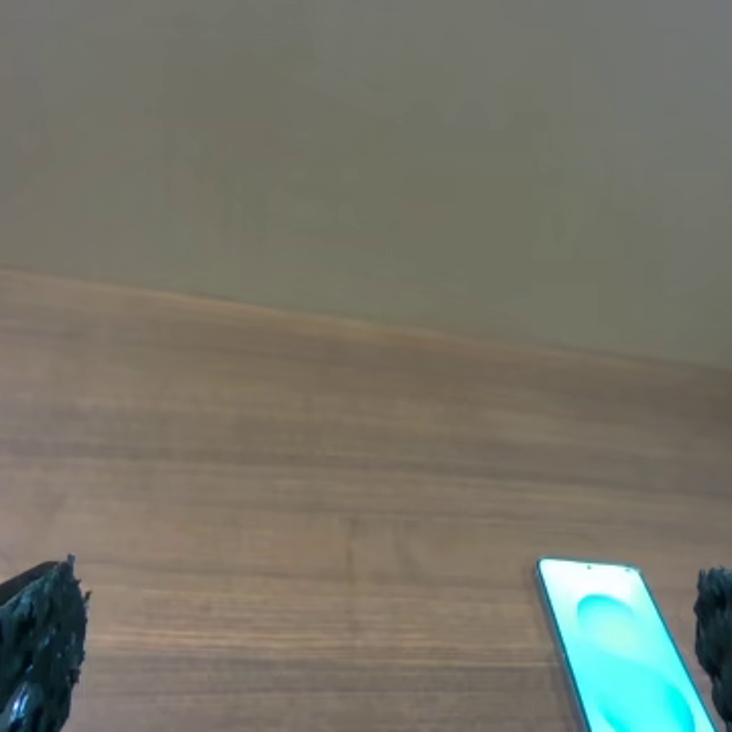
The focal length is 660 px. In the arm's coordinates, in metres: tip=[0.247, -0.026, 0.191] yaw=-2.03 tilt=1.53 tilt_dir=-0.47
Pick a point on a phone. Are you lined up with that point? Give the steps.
Phone: at (635, 690)
Where the gripper would land if it went straight down: below the picture
Gap right in the picture ≈ 0.167 m
Gap up in the picture ≈ 0.150 m
Picture right, in the arm's axes = (cos(yaw), sin(yaw)) = (cos(-2.03), sin(-2.03)) = (-0.443, -0.896)
Picture up, in the arm's axes = (-sin(yaw), cos(yaw)) = (0.896, -0.443)
Move = gap right × picture right + gap up × picture up = 0.167 × (-0.443, -0.896) + 0.150 × (0.896, -0.443) = (0.060, -0.216) m
New position = tip + move = (0.247, -0.026) + (0.060, -0.216) = (0.307, -0.242) m
Distance to move = √(0.060² + (-0.216)²) = 0.224 m
Lined up (within 0.02 m)? 0.224 ≥ 0.02, so no
